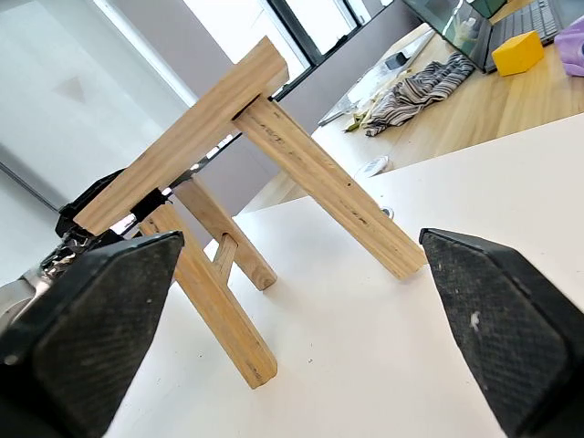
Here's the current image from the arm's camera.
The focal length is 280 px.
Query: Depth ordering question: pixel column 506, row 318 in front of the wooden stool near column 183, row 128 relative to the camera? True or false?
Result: True.
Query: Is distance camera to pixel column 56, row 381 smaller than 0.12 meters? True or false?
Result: True.
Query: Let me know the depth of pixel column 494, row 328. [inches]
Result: 2.5
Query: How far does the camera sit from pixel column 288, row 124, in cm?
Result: 21.7
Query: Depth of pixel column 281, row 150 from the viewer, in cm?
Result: 22.0
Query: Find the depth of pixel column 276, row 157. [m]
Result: 0.223
